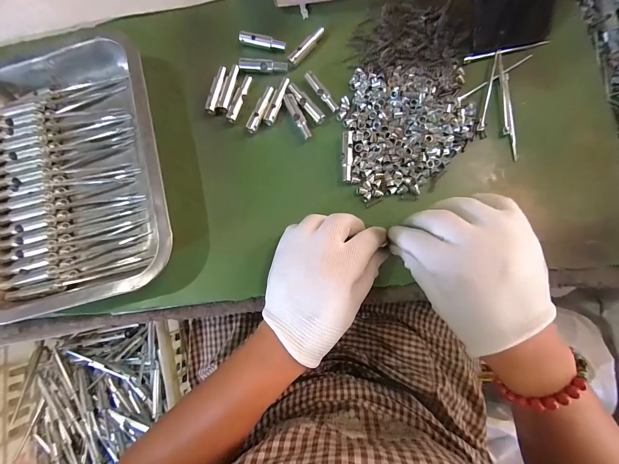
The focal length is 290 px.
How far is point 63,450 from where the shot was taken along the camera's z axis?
0.591 metres

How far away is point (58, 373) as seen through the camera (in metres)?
0.613

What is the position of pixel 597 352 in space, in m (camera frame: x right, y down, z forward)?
(0.504, 0.212, 0.514)

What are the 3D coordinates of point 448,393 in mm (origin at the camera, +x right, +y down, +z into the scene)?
(180, 210, 381)

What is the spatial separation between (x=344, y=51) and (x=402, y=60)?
0.062m

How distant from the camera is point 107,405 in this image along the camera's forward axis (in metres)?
0.600

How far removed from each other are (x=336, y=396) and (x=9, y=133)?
0.448m

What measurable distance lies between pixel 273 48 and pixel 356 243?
23.6cm

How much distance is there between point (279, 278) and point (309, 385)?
0.678 feet

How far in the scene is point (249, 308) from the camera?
0.286 m

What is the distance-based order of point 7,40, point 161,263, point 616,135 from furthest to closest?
point 7,40, point 616,135, point 161,263

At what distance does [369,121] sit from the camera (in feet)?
0.973

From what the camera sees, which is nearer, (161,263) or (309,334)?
(309,334)

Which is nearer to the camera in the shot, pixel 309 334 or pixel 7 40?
pixel 309 334

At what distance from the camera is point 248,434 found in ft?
0.814

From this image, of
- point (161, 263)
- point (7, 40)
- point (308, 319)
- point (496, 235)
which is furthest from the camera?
point (7, 40)

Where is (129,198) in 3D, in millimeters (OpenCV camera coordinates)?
(-182, -34, 297)

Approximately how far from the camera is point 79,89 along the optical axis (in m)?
0.316

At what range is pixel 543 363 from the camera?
0.200 metres

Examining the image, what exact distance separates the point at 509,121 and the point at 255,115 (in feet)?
0.830

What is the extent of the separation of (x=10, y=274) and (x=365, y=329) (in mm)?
414

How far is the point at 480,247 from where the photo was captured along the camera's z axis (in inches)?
7.69
